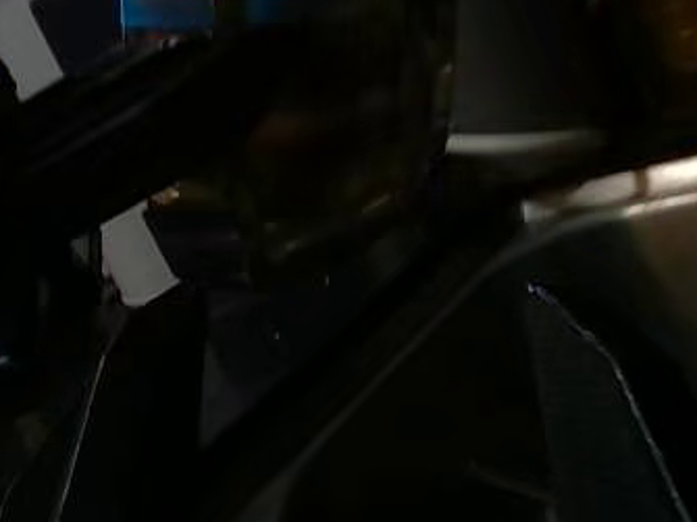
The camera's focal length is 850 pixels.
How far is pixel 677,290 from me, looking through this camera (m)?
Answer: 0.560 m, roughly.
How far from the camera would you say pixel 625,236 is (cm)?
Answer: 56.5 cm.
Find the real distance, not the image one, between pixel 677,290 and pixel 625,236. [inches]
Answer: The distance is about 1.8 in.
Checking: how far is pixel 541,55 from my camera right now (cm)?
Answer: Looks like 57.1 cm.
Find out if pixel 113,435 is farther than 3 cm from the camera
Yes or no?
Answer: yes
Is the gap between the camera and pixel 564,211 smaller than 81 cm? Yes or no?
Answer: yes
